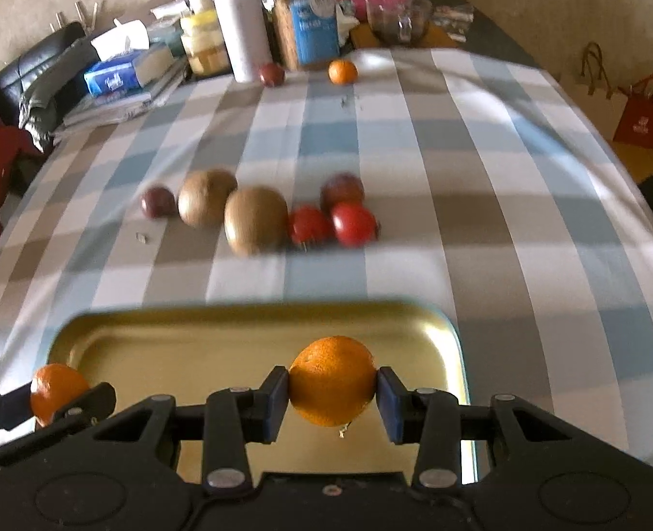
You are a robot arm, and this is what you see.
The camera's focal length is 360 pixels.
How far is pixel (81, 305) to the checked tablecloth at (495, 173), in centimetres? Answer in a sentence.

I'd say 42.7 cm.

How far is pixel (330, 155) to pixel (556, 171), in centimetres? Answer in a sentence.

I'd say 24.5 cm.

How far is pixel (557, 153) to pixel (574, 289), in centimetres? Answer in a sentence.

I'd say 18.3 cm.

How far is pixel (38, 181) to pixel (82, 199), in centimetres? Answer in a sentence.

I'd say 18.6 cm.

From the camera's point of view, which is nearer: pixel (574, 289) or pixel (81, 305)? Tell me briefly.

Pixel (574, 289), I think.

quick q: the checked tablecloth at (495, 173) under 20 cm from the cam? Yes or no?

no

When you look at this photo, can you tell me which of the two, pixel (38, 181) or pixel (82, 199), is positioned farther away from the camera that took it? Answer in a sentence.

Pixel (38, 181) is farther.

